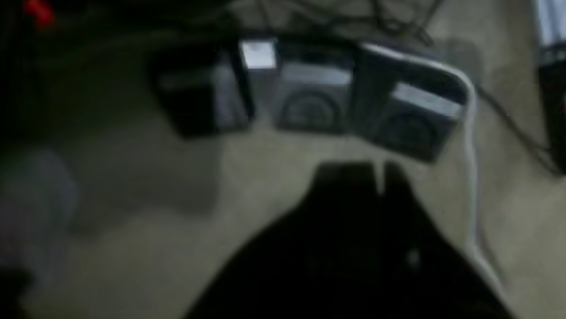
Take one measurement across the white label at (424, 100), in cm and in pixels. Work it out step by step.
Actual size ≈ 8.6 cm
Edges: (394, 89), (460, 113)
Size in pixels = √((460 − 394)² + (113 − 89)²) = 70 px
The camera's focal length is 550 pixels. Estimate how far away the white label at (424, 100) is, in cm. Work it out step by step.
Depth = focal length × actual size / size in pixels = 550 × 8.6 / 70 = 67.6 cm
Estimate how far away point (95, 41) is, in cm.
61.8
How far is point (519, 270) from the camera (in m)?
0.81
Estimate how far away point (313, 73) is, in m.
0.65
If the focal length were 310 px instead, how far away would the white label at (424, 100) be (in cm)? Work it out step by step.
Depth = focal length × actual size / size in pixels = 310 × 8.6 / 70 = 38.1 cm
